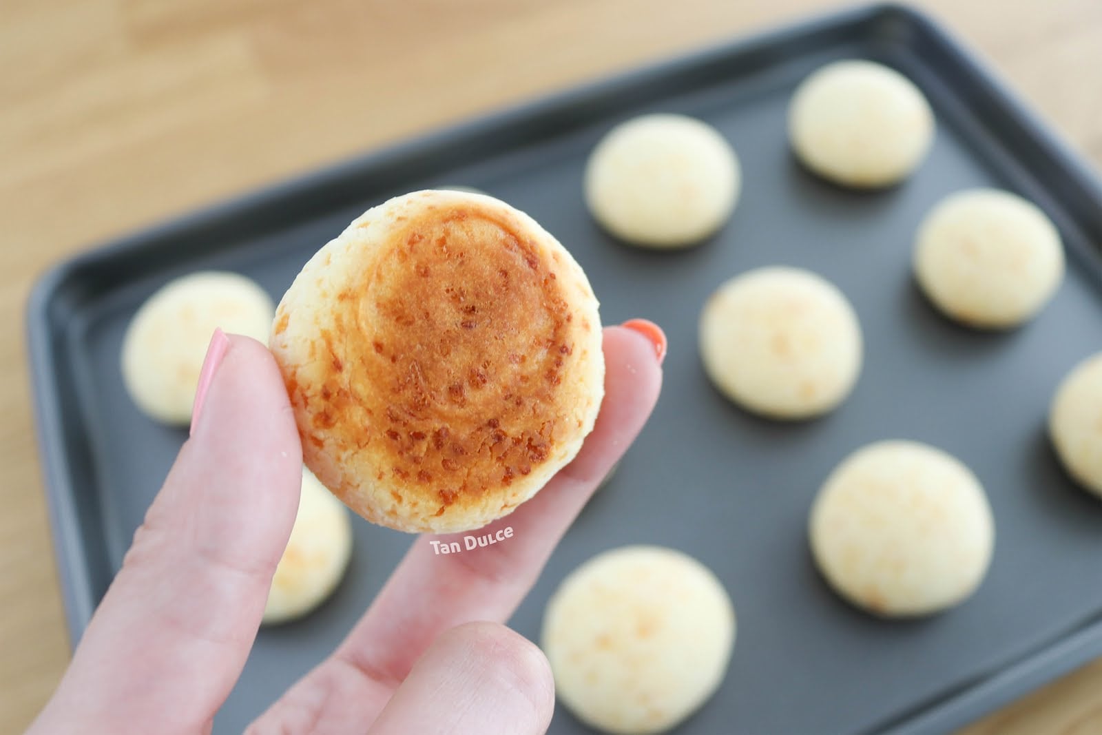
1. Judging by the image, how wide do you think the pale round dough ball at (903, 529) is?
44 mm
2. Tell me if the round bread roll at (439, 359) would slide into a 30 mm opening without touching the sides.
No
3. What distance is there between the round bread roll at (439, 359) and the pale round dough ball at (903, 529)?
149 mm
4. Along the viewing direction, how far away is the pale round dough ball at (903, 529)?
313 mm
